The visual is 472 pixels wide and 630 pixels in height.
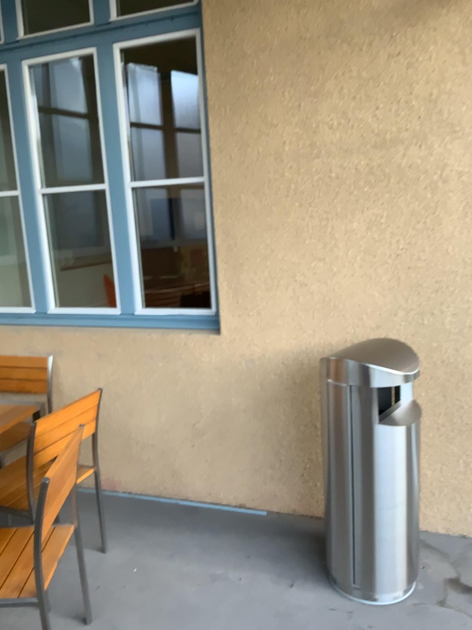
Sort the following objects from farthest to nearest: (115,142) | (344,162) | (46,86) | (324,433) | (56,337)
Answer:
(46,86) > (56,337) > (115,142) > (344,162) > (324,433)

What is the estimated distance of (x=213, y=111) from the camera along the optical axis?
265 cm

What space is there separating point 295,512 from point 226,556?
50 cm

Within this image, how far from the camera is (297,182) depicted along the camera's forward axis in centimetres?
255

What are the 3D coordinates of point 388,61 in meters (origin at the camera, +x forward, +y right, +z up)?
(2.33, 0.68, 1.09)

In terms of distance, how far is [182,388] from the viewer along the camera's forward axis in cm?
296

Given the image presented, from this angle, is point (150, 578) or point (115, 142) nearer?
point (150, 578)

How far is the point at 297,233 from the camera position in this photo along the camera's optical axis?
102 inches

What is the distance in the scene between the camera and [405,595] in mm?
2229

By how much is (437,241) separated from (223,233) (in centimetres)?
104

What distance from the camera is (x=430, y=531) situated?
2.63m

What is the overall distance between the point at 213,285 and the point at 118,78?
1290mm

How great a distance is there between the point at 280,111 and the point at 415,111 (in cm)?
61

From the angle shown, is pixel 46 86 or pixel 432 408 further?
pixel 46 86

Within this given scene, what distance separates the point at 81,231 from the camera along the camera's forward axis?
474 cm

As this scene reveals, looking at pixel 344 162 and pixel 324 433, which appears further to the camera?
pixel 344 162

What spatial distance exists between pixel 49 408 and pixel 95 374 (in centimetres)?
42

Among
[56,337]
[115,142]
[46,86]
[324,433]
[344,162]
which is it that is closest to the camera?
[324,433]

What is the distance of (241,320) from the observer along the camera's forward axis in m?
2.78

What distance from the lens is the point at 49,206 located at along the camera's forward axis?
15.1 ft

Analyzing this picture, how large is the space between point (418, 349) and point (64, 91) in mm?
3680

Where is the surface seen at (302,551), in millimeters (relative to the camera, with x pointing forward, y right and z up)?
(2553, 326, -1176)

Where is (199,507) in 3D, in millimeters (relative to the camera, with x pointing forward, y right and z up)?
(2988, -203, -1125)
